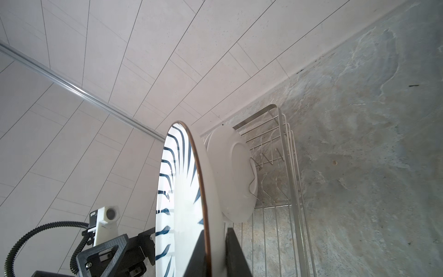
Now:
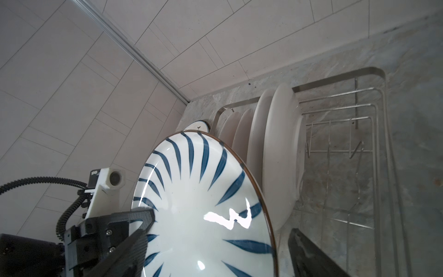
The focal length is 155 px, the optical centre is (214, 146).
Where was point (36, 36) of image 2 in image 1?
[63, 130]
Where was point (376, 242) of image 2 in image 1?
[310, 214]
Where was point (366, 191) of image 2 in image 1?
[300, 181]
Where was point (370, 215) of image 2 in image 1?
[305, 197]
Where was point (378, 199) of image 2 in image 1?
[307, 184]
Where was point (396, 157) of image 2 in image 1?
[312, 152]
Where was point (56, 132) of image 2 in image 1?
[77, 198]
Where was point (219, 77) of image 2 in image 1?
[201, 124]
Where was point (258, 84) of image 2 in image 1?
[228, 123]
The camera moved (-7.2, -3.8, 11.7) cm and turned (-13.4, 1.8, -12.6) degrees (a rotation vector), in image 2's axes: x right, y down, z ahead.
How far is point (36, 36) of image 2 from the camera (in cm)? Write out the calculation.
Same point in image 1: (63, 130)
Lens distortion: small, but non-square pixels can throw off triangulation
Depth by eye ≈ 50.3 cm
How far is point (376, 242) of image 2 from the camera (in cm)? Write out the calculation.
Same point in image 1: (310, 214)
Lens distortion: small, but non-square pixels can throw off triangulation
Depth by eye ≈ 21.6 cm
